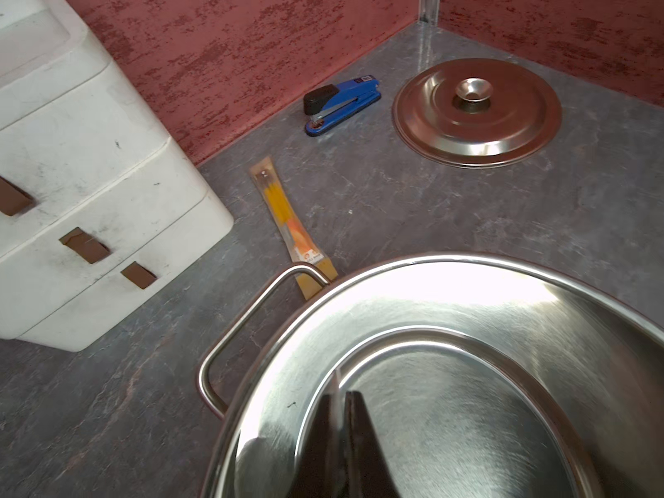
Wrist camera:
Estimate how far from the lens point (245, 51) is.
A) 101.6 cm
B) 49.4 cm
B) 49.4 cm
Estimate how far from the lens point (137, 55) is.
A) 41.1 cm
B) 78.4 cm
A) 41.1 cm
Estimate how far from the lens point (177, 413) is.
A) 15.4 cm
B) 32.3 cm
B) 32.3 cm
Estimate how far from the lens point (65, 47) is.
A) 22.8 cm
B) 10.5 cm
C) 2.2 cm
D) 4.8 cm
A) 22.8 cm
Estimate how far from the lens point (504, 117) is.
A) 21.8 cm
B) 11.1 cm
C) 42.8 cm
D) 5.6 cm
C) 42.8 cm
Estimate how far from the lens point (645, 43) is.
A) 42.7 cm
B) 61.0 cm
A) 42.7 cm
